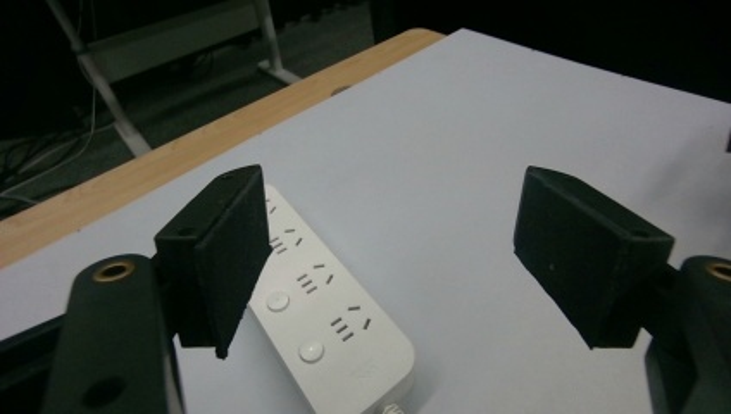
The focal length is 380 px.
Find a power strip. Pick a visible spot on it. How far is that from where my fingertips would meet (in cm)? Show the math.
Where the fingertips would meet: pixel (399, 213), depth ≈ 11.2 cm
Power strip: pixel (343, 349), depth ≈ 22.4 cm
Ahead = object depth - fingertip depth = 22.4 - 11.2 = 11.2 cm
Right of the fingertips ≈ -2.3 cm
Down from the fingertips ≈ 8.3 cm
Straight-line distance = sqrt(ahead^2 + right^2 + down^2) = sqrt(11.2^2 + (-2.3)^2 + 8.3^2) = 14.1 cm
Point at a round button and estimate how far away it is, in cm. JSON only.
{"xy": [311, 349], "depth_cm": 22.3}
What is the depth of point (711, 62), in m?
0.58
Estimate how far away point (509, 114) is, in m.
0.44
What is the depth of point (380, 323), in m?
0.23
